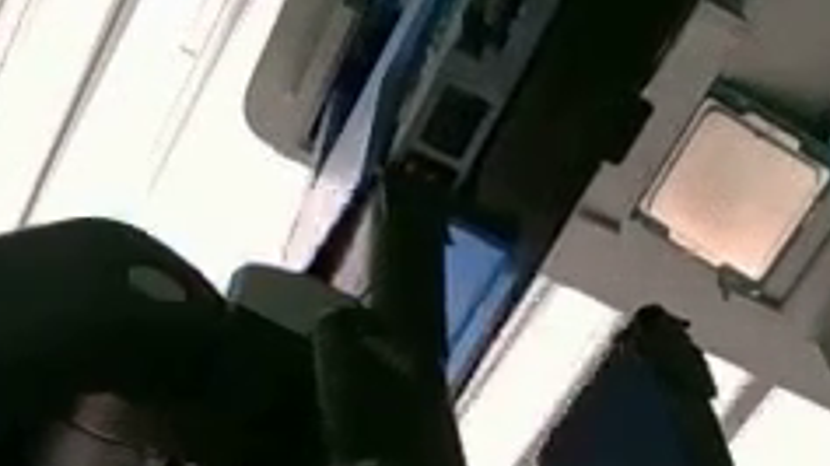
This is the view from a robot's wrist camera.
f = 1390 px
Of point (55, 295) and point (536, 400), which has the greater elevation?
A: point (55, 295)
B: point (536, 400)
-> A
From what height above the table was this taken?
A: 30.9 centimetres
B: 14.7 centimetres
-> A
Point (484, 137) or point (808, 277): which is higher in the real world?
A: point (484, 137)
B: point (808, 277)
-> A
